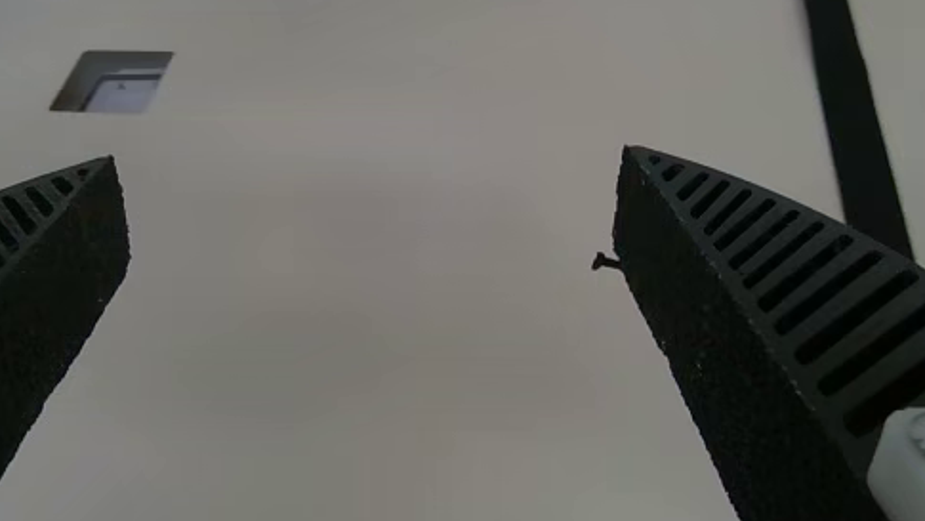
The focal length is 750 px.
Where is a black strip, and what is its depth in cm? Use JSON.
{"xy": [849, 113], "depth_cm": 36.2}
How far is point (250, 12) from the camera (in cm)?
46.8
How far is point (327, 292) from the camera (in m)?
0.337
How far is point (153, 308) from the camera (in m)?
0.343
